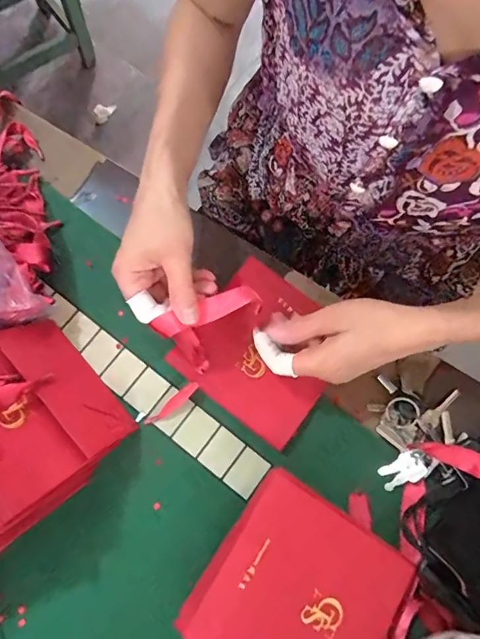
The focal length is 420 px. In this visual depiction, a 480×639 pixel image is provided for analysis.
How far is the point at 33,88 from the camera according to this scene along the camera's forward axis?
99.9cm

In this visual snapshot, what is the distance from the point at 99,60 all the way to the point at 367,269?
95.1 centimetres

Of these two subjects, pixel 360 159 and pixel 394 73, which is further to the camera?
pixel 360 159

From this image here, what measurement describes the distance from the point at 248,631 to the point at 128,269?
29.8cm

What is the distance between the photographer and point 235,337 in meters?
0.41

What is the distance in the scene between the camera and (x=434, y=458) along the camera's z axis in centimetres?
39.0

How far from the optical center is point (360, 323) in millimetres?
332

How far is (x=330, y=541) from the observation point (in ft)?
1.17

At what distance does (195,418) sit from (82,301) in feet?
0.55

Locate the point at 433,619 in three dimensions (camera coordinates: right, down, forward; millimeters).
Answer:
(164, 254, 354)

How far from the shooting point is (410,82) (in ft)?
0.82

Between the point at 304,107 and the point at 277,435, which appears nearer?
the point at 304,107

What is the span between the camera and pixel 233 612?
326 millimetres

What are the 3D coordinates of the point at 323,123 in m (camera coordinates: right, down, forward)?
(0.063, -0.148, 0.316)

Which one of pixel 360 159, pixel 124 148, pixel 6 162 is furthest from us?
pixel 124 148

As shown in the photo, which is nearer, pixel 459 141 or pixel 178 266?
pixel 459 141

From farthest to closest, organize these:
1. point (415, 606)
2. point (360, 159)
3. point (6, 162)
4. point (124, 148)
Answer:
point (124, 148), point (6, 162), point (415, 606), point (360, 159)

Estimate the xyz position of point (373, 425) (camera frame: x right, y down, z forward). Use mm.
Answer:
(131, 104, 411)

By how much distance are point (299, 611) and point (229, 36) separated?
52.8 centimetres

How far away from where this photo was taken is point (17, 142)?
1.486 ft

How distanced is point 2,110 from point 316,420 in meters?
0.48

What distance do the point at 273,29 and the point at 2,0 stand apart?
0.81m

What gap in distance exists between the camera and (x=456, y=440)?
41.2cm
